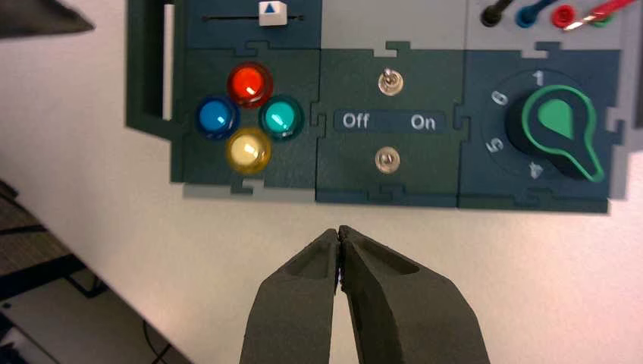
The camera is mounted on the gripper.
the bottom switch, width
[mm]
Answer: 17 mm
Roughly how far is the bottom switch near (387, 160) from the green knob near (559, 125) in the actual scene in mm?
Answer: 106 mm
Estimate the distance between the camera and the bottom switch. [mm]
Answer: 223 mm
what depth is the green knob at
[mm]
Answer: 194 mm
